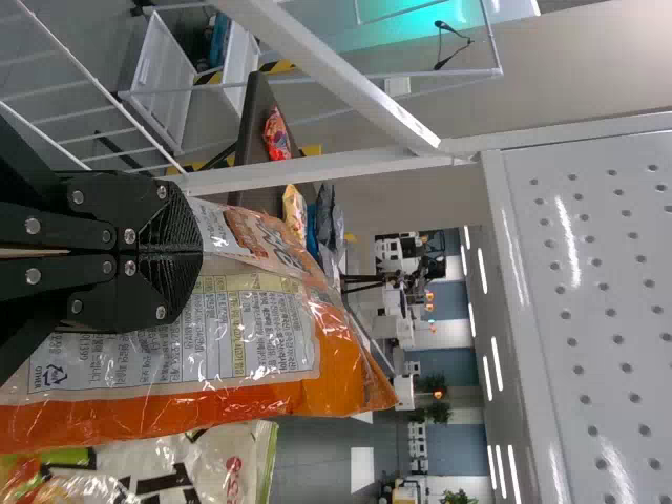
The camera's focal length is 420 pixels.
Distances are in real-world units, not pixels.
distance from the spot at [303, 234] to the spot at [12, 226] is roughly 136.5 cm
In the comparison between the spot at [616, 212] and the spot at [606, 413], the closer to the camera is the spot at [606, 413].
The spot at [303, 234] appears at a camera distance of 145.4 cm.
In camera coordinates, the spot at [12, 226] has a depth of 9.1 cm.
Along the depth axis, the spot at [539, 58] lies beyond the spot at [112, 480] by 157.7 cm.
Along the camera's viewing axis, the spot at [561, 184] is 28.4 cm out.
